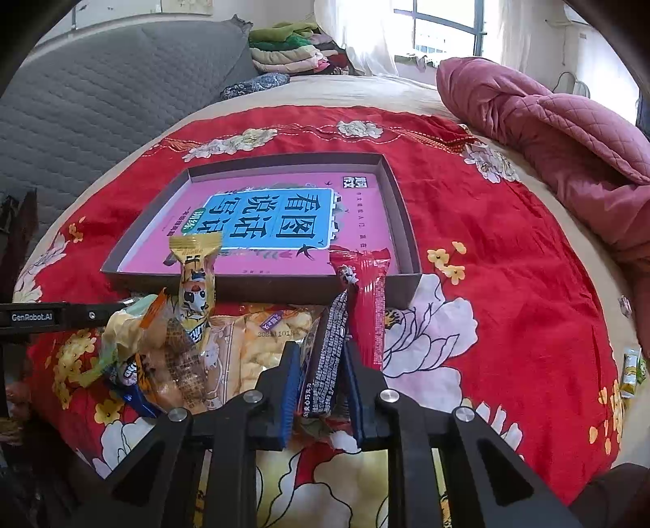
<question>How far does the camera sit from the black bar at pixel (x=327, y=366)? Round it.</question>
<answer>about 11 cm</answer>
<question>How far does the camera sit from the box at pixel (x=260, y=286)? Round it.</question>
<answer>about 18 cm</answer>
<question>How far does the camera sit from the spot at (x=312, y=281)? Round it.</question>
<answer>about 17 cm</answer>
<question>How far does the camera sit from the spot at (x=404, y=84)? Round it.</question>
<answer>about 102 cm</answer>
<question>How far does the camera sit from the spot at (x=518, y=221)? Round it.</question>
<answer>about 25 cm</answer>
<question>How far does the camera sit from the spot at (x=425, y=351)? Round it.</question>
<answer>about 15 cm</answer>
